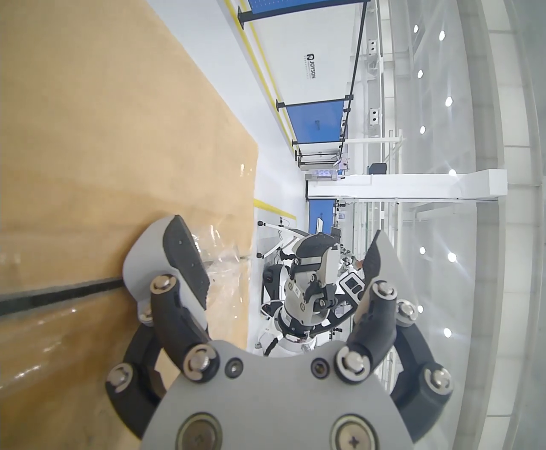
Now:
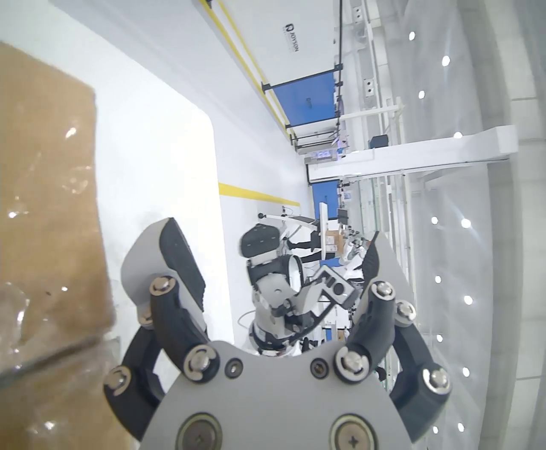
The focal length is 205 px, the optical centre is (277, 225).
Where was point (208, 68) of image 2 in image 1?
[233, 83]
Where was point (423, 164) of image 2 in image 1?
[417, 195]
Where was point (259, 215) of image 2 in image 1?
[259, 223]
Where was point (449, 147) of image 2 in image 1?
[443, 183]
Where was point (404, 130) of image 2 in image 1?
[402, 161]
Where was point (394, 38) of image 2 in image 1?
[403, 74]
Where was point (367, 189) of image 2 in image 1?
[362, 212]
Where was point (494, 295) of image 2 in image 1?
[472, 328]
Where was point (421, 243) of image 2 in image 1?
[407, 270]
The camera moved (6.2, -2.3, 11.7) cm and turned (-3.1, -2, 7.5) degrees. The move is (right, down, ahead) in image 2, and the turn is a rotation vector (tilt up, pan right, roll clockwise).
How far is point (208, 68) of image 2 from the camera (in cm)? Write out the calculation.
In image 1: (233, 83)
Lens distortion: too large to triangulate
Depth ≈ 165.9 cm
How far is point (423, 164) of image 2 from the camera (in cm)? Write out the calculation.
In image 1: (417, 195)
Lens distortion: small
Corrected for the turn = (417, 195) rotated by (3.1, 2, -7.5) degrees = (423, 163)
Shift in y = 163 - 164 = -1 px, too small to triangulate
Depth ≈ 436.5 cm
